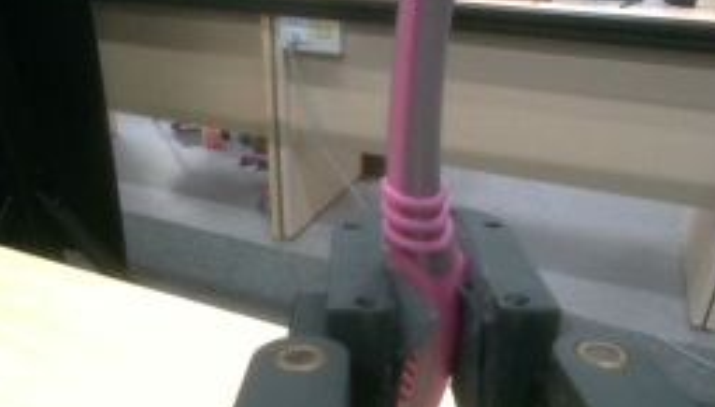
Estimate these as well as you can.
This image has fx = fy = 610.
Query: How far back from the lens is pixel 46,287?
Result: 1.7 feet.
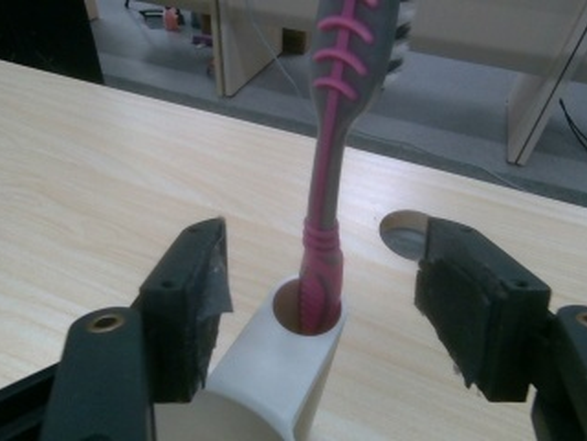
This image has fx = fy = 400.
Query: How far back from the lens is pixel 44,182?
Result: 1.0 feet.
